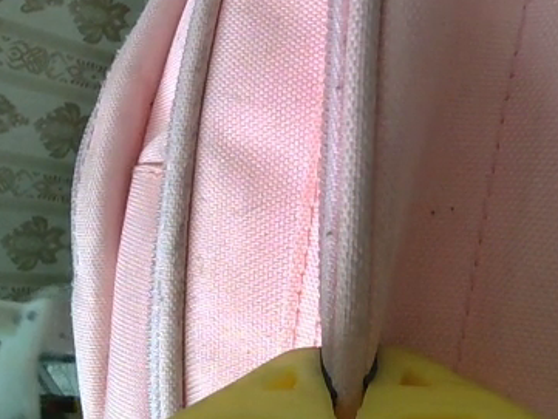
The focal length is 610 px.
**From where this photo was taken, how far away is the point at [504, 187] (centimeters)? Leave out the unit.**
10.0

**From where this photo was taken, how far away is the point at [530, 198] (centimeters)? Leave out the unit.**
9.8

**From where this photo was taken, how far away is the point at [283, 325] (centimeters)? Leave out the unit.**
11.1

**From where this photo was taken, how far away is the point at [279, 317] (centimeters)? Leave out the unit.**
11.2

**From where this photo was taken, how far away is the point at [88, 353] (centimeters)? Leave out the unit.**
14.9

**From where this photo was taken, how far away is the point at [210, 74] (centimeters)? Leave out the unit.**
11.7

